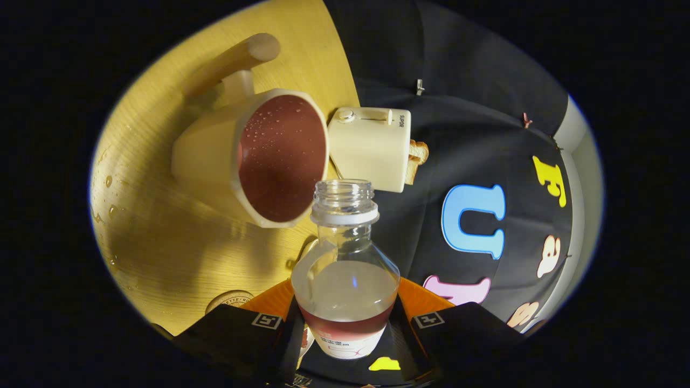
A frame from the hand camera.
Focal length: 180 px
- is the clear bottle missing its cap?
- yes, the top of the bottle is open.
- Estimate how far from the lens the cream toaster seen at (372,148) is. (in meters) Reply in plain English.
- Maybe 0.292m.
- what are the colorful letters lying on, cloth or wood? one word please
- cloth
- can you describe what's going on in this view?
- a gripper is holding an open clear bottle with a little liquid in it, near a big cream pitcher with a reddish inside on a wooden surface. a small cream toaster with a piece of toast sits just beyond, and colorful letters are spread over black fabric on the right. the wide fisheye view is dark around the edges.
